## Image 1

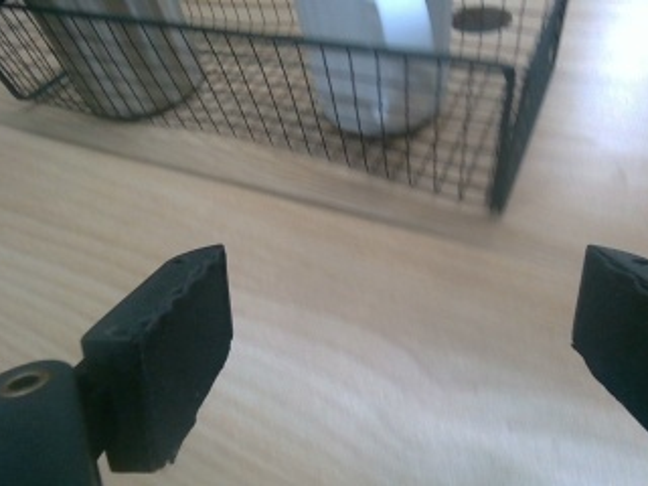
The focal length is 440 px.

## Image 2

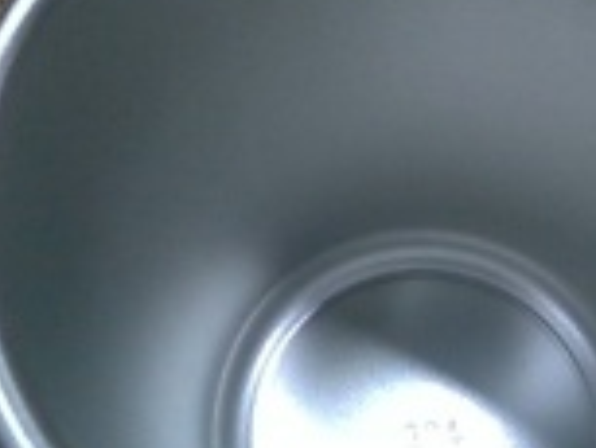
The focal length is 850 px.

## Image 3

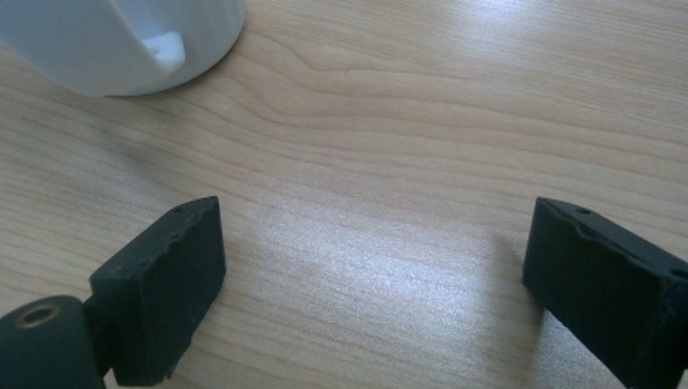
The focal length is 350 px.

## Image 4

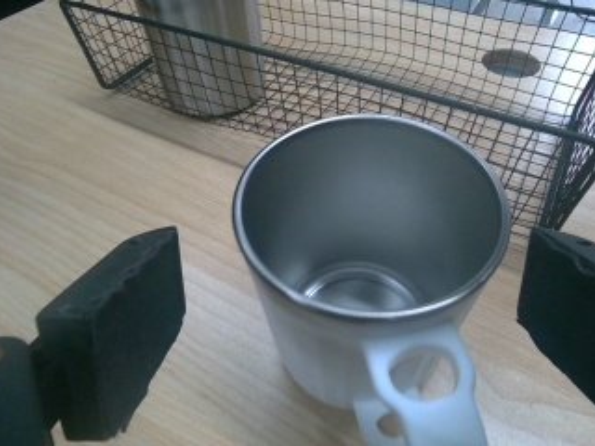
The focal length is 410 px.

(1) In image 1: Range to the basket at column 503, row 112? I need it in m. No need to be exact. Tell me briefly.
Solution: Maybe 0.16 metres.
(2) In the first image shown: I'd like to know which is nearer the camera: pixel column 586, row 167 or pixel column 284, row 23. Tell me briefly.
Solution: Looks like pixel column 586, row 167.
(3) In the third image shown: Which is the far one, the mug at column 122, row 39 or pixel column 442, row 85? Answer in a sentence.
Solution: The more distant is pixel column 442, row 85.
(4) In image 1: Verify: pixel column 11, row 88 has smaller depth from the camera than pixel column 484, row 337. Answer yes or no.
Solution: No.
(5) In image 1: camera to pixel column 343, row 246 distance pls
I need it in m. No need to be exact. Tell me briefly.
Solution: Approximately 0.22 metres.
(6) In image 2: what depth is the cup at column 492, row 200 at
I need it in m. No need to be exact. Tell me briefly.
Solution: 0.11 metres or so.
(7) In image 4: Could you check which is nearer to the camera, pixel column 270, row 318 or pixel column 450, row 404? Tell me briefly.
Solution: pixel column 450, row 404
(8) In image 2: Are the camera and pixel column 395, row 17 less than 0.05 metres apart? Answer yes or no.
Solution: No.
